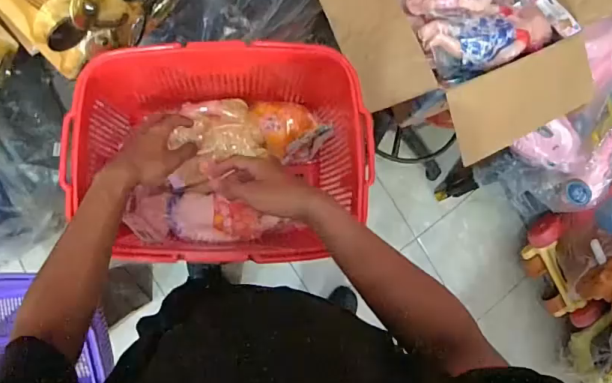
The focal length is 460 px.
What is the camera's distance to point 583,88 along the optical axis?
2.715 feet

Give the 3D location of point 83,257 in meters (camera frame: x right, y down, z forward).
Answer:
(-0.225, 0.074, 0.433)

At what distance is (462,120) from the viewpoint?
742 millimetres

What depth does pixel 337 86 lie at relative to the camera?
0.635 metres

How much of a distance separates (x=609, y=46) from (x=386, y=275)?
1109 millimetres

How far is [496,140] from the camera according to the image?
0.779m

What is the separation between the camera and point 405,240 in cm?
157.6

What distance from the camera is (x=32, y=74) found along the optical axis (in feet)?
3.191

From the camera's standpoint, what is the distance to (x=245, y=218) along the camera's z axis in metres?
0.727

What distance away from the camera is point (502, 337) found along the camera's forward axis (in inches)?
65.14

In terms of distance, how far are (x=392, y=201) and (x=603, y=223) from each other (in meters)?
0.742

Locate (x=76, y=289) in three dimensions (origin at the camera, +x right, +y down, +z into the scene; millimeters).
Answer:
(-222, 104, 413)

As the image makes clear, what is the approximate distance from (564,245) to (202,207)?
1.206 meters

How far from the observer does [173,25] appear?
0.925 metres

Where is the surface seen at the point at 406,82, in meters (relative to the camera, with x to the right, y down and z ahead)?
(0.168, -0.173, 0.729)
